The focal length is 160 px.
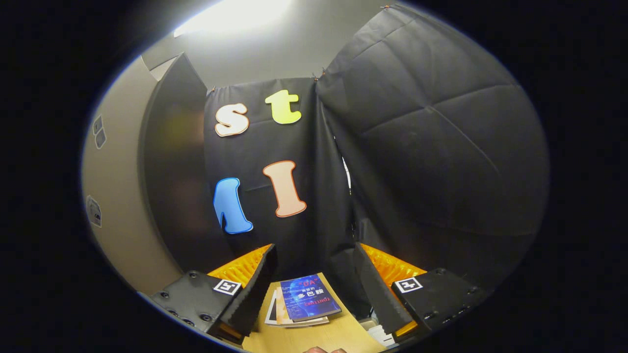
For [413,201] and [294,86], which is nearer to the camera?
[413,201]

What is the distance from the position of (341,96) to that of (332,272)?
1.10 m

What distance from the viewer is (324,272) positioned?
33.53 inches

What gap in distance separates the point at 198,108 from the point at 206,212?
1.366 ft

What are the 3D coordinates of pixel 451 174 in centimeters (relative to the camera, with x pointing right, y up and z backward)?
(32.7, 1.6, -27.5)

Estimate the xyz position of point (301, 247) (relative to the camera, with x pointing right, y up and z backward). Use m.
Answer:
(-0.074, -0.430, -0.811)

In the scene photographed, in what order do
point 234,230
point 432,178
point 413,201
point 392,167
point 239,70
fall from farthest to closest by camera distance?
point 239,70, point 234,230, point 392,167, point 413,201, point 432,178

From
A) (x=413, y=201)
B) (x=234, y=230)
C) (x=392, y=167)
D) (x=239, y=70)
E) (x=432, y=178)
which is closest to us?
(x=432, y=178)

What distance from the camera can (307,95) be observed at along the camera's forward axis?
2.827 ft

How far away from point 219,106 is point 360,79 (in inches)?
30.07

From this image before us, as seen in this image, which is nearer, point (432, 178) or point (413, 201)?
point (432, 178)

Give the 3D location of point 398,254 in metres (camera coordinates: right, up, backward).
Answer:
(0.350, -0.356, -0.525)

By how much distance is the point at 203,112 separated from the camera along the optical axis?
0.44 m

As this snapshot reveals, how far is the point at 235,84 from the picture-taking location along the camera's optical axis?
74.7 centimetres

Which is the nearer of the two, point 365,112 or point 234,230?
point 365,112

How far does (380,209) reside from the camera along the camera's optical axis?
589 millimetres

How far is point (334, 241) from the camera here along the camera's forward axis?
2.679ft

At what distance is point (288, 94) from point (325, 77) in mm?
257

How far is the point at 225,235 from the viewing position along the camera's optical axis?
0.67 m

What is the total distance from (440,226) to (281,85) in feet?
3.73

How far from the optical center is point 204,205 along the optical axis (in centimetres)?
40.2

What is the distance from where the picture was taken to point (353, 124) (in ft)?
1.96

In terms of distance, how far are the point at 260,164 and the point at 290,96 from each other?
50.7 centimetres
